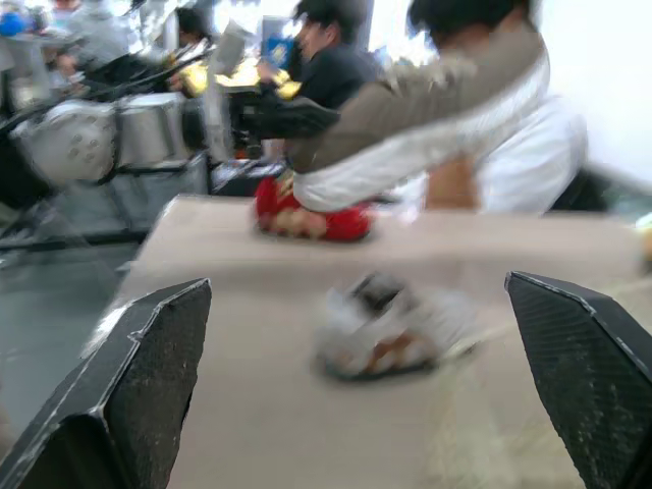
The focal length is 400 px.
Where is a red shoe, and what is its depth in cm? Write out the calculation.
Position in the image: (281, 216)
Edges: (255, 201), (367, 233)
Apparent size = √((367 - 255)² + (233 - 201)²) = 116 px
Actual size ≈ 14.9 cm
Depth = focal length · actual size / apparent size = 400 · 14.9 / 116 = 51.4 cm
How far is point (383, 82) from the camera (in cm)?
37.4
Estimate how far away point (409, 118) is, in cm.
37.1
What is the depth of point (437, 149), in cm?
37.5
